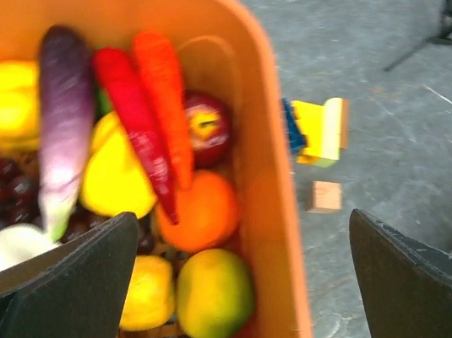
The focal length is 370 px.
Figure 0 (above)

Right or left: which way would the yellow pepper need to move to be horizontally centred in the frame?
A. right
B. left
A
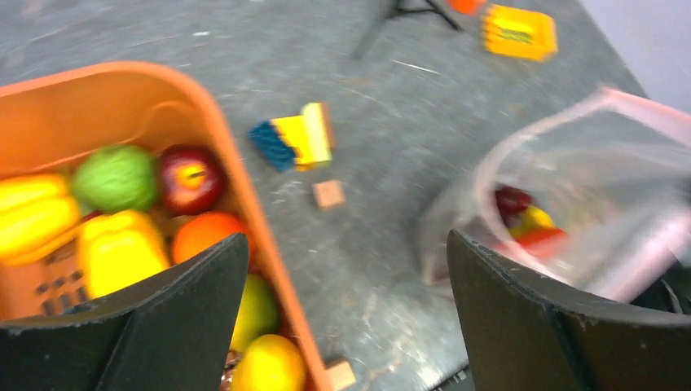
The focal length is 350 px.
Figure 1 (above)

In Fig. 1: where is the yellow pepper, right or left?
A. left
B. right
A
